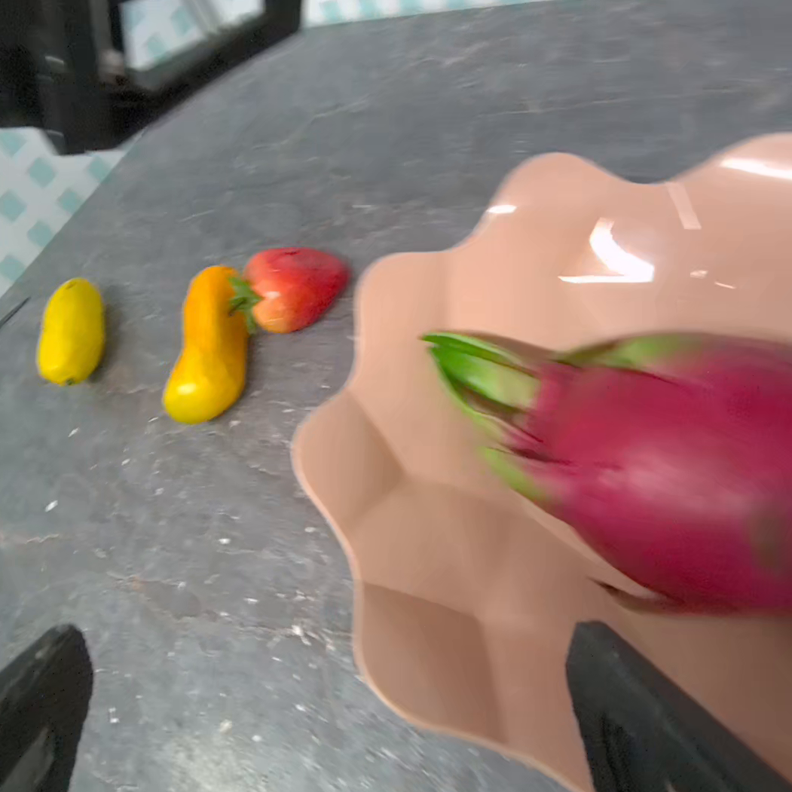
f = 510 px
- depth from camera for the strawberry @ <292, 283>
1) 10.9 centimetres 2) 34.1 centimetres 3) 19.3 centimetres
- 2
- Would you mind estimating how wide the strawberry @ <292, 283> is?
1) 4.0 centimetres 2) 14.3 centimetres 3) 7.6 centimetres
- 3
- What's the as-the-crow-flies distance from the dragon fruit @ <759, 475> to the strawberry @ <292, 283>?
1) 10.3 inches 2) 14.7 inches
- 1
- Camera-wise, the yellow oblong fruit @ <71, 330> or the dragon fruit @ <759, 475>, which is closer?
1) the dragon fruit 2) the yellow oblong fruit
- 1
